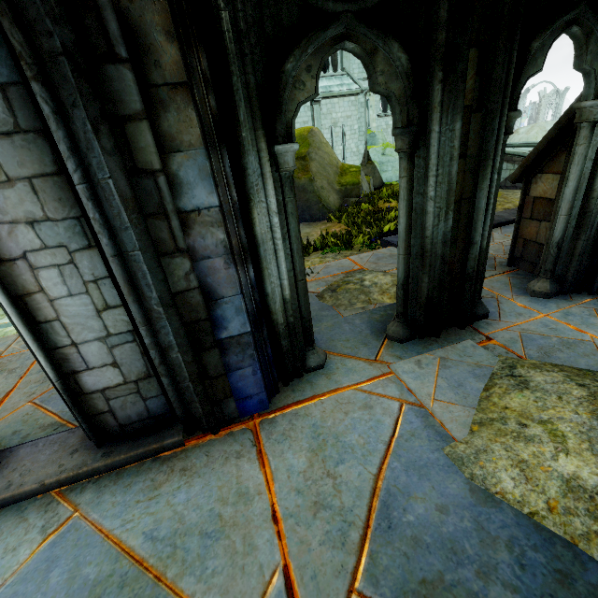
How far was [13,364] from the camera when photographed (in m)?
4.17

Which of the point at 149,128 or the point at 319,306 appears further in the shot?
the point at 319,306

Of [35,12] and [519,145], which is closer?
[35,12]

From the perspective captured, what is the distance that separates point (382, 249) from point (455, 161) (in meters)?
3.75

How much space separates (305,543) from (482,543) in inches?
41.1

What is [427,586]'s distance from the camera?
1.61 m

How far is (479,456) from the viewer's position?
2148 mm

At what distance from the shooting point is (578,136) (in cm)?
323

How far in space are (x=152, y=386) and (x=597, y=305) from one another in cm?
509

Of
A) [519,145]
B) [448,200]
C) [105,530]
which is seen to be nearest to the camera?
[105,530]

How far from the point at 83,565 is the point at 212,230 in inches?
91.1

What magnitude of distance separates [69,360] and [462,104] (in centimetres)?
365

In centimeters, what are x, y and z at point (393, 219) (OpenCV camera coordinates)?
(273, -230, 862)

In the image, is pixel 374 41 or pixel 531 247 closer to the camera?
pixel 374 41

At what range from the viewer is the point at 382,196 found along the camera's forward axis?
11000 mm

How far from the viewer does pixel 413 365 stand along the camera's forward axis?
10.3ft

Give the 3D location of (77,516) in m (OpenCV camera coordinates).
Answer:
(-1.63, 1.59, 2.19)

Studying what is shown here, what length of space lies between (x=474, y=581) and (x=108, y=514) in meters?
2.39

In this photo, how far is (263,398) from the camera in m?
2.79

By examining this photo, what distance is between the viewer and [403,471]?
7.13 ft

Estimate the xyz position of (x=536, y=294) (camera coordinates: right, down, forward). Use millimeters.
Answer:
(3187, -56, 4008)

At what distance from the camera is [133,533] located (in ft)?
6.69

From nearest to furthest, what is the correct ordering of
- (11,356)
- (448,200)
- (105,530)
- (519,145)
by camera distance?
(105,530), (448,200), (11,356), (519,145)
